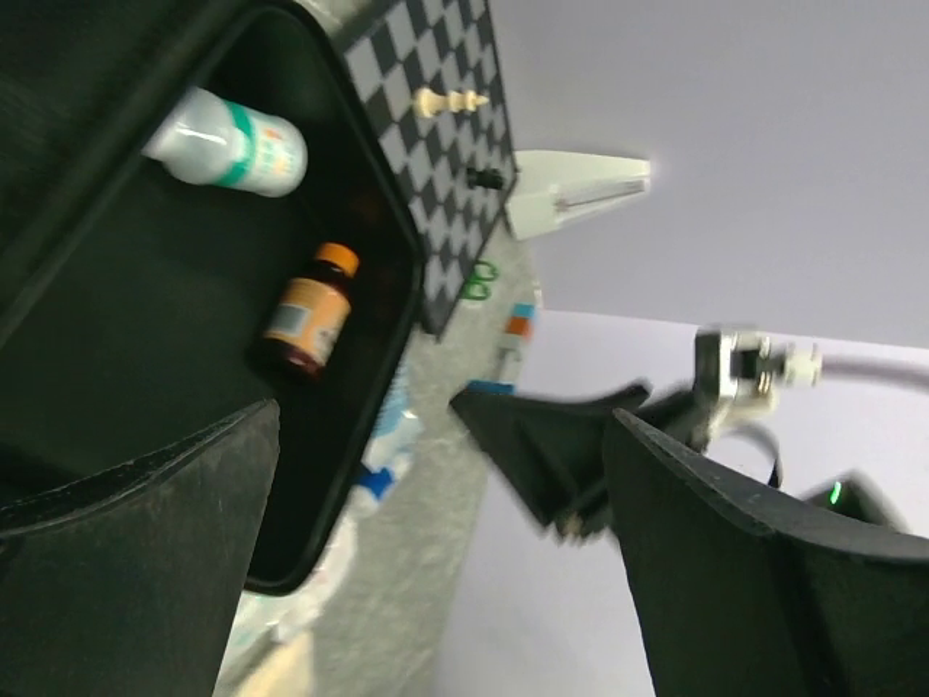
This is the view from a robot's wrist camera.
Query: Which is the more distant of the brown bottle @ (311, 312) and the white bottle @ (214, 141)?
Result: The brown bottle.
